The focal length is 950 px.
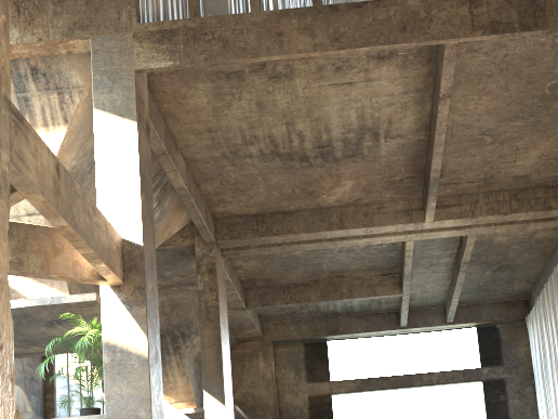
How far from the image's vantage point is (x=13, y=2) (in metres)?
14.7

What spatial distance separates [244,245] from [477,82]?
7.04 metres

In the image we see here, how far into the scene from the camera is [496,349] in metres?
28.8

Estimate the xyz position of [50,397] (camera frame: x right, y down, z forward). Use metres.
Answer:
(-5.34, 4.36, 22.20)

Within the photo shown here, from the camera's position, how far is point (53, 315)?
1583cm

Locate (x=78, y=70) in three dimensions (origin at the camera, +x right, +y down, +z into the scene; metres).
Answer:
(-2.90, -1.95, 14.79)

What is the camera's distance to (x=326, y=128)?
1739cm

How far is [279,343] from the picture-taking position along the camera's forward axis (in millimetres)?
29617

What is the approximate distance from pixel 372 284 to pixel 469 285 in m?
3.26

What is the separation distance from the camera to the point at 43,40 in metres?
14.4

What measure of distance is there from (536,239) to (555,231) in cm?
66

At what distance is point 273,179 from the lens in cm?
1932

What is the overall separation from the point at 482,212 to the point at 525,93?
438cm

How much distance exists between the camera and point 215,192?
19769 millimetres

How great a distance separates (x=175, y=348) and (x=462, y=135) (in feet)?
36.4

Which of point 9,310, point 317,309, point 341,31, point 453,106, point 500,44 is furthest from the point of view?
point 317,309

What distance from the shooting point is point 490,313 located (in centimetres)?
2891

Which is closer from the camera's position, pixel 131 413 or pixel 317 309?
pixel 131 413

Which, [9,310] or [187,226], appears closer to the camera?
[9,310]

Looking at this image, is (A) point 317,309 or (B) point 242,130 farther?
(A) point 317,309

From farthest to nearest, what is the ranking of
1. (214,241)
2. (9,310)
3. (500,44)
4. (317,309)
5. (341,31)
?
(317,309), (214,241), (500,44), (341,31), (9,310)

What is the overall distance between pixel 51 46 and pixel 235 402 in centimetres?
1648

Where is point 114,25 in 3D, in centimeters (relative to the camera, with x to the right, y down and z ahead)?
(-230, -252, 1437)
